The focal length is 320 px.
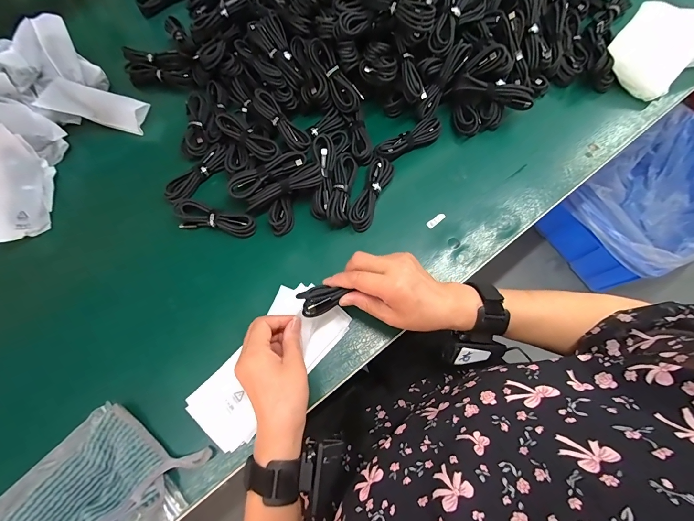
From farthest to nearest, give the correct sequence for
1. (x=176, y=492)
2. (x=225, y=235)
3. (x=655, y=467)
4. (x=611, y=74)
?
(x=611, y=74) > (x=225, y=235) > (x=176, y=492) > (x=655, y=467)

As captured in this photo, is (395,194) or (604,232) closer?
(395,194)

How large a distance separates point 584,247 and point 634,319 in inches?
36.51

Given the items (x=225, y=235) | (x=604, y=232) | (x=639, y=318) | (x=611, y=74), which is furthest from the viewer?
(x=604, y=232)

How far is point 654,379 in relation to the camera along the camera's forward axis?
209mm

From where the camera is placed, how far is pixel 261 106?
0.450 meters

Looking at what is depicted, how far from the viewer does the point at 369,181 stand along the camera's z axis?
447mm

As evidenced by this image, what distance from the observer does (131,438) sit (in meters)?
0.350

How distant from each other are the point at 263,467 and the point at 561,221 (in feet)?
3.863

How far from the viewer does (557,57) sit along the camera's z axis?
1.629 ft

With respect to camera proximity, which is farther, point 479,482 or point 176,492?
point 176,492

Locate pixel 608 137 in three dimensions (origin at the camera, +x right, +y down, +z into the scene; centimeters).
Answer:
(39.0, -18.4, 47.9)

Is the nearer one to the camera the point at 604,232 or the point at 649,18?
the point at 649,18

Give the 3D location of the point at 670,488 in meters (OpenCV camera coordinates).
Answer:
(0.158, 0.111, 0.157)

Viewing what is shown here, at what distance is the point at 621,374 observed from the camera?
8.84 inches

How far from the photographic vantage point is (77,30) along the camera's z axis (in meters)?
0.712

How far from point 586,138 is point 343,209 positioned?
38.4cm

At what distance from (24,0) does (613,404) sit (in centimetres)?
112.7

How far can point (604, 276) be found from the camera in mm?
1079

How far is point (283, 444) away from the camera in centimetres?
29.2

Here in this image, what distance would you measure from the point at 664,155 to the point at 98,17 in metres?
1.786

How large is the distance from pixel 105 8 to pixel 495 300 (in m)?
1.040

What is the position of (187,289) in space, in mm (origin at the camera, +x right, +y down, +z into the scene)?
(-209, 38, 421)
